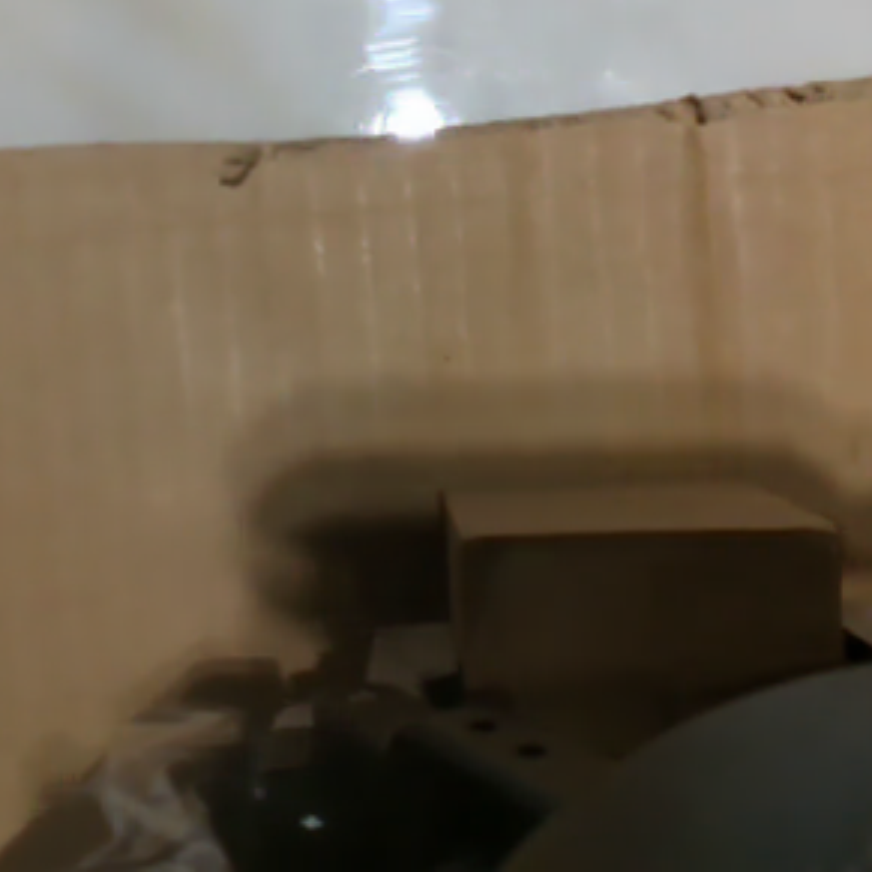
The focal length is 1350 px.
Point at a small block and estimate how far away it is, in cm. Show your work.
Pixel: (639, 600)
Endpoints: (453, 603), (839, 591)
Size in the image = sqrt((839 - 453)^2 + (603 - 591)^2) = 386 px
Physical size: about 4.5 cm
Distance = focal length * physical size / size in the image = 1350 * 4.5 / 386 = 15.7 cm
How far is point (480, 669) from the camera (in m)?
0.160
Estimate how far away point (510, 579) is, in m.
0.161
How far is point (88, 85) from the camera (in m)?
0.233
